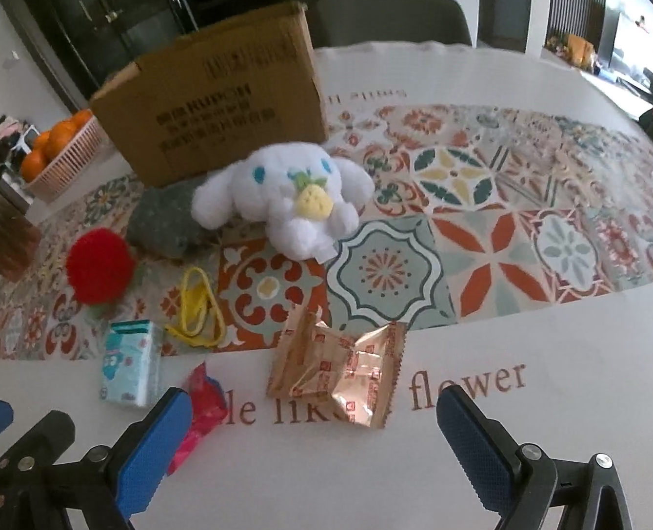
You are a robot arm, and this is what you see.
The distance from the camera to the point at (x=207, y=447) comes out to 175 millimetres.
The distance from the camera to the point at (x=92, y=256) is 213 millimetres.
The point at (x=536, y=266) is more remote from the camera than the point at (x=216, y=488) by 53 millimetres.
